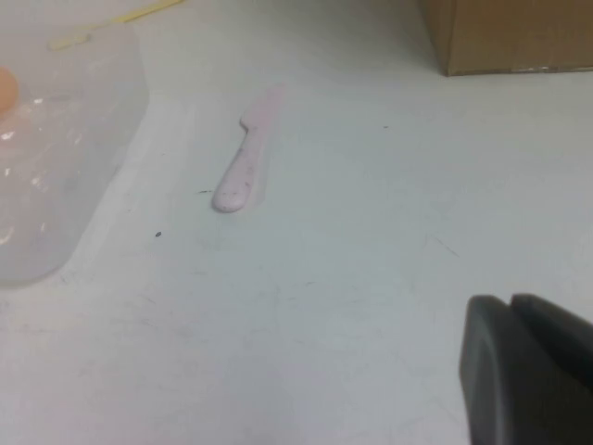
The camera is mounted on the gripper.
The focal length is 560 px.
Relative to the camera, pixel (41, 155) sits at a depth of 39.5cm.
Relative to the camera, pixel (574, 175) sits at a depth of 34.9cm.
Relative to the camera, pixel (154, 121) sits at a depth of 43.9cm.
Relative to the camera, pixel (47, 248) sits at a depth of 33.1cm.
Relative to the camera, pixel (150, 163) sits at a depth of 39.5cm.
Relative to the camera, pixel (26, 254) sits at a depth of 32.7cm.
